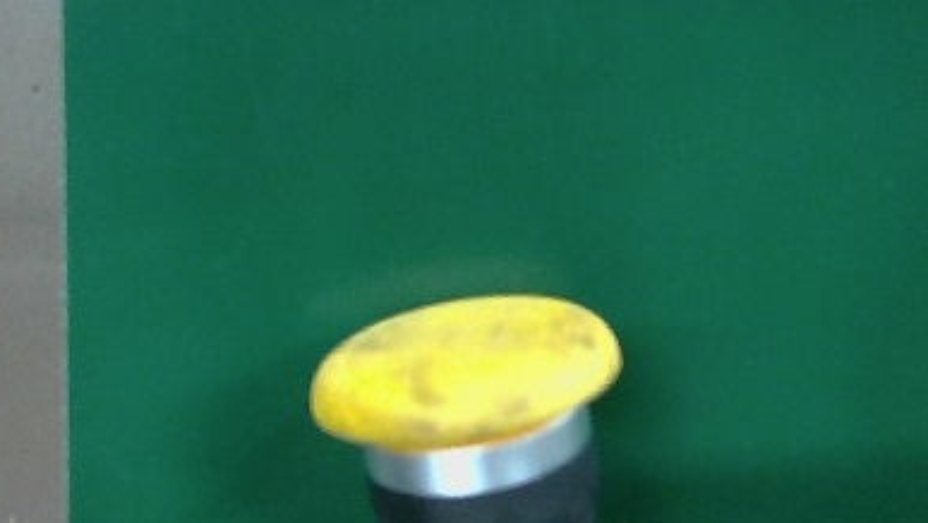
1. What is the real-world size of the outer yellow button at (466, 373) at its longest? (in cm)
I make the outer yellow button at (466, 373) about 4 cm.
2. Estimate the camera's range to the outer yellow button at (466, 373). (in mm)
Close to 136 mm.
